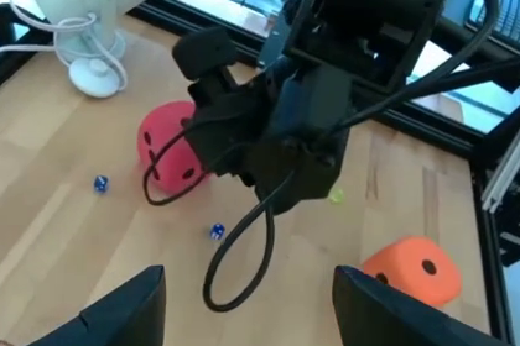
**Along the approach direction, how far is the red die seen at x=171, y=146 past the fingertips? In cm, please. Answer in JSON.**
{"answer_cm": 36}

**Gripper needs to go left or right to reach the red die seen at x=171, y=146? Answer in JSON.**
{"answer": "left"}

